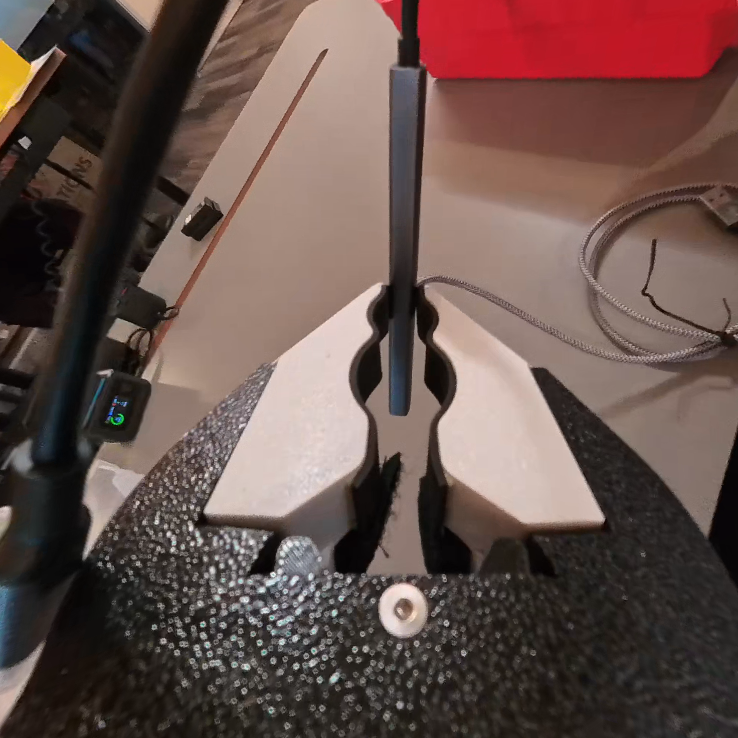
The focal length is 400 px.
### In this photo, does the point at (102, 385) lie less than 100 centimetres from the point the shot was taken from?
Yes

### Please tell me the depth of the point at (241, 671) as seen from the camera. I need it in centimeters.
5.0 centimetres

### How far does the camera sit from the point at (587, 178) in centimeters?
26.8 centimetres

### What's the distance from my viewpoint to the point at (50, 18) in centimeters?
281.4 centimetres

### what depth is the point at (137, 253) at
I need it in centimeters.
225.9 centimetres

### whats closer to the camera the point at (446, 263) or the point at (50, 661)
The point at (50, 661)

